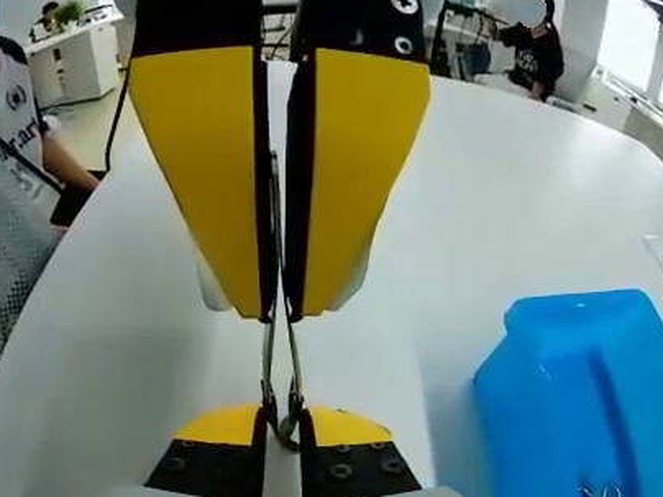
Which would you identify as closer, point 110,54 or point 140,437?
point 140,437

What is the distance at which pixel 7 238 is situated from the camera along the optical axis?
0.507 ft

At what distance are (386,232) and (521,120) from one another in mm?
417

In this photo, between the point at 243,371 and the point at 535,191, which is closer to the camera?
the point at 243,371

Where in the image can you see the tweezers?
(281, 343)

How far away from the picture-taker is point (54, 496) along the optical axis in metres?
0.083

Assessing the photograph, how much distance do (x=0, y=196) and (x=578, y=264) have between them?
43.1 centimetres

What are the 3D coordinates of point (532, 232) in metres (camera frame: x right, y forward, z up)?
(0.169, 0.256, 0.014)

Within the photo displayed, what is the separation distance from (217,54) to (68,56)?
137.39 inches

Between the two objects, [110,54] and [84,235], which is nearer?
[84,235]

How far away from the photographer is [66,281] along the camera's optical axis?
0.168 m

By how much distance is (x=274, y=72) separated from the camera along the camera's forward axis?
49.1 centimetres

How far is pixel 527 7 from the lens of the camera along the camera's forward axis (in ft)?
4.334

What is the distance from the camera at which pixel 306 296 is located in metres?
0.061

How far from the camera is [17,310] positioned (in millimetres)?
157

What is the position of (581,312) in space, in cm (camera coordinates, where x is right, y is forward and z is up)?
(12.5, 13.7, -3.0)

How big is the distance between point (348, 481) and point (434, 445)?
0.086 m

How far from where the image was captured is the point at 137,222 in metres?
0.214
